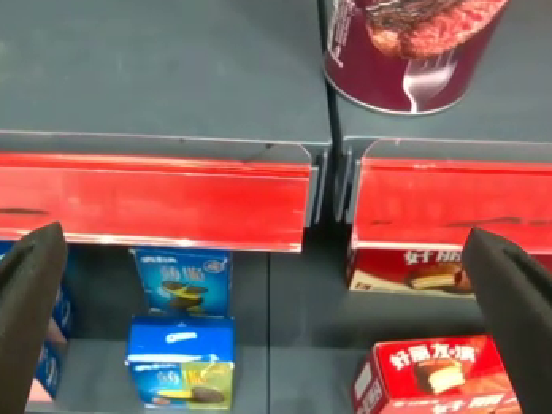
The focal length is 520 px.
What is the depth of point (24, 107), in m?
0.226
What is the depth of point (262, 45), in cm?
24.6
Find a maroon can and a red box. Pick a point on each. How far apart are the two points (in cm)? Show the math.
Maroon can: pixel (414, 19), depth ~ 18.2 cm
Red box: pixel (432, 386), depth ~ 44.6 cm
Gap across the image ~ 22.3 cm
Depth gap = 44.6 - 18.2 = 26.4 cm
Total distance = sqrt(gap across the image**2 + depth gap**2) = sqrt(22.3**2 + 26.4**2) = 34.6 cm
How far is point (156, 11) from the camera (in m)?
0.263
